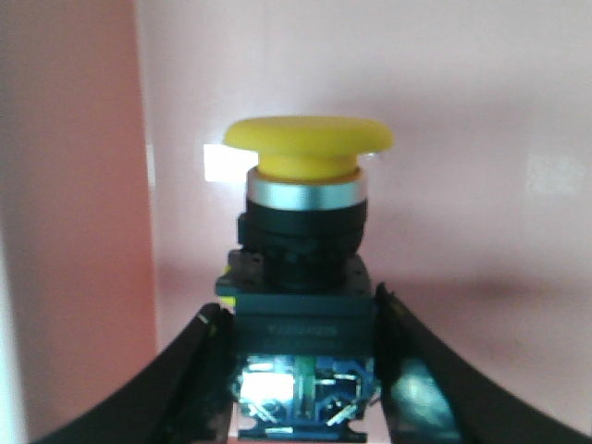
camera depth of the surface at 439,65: 20.8 cm
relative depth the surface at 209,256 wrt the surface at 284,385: 11.5 cm
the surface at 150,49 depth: 21.0 cm
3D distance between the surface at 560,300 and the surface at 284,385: 17.1 cm
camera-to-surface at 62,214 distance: 14.8 cm
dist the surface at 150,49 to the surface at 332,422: 17.6 cm
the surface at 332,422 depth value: 11.1 cm
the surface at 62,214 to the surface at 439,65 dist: 16.7 cm
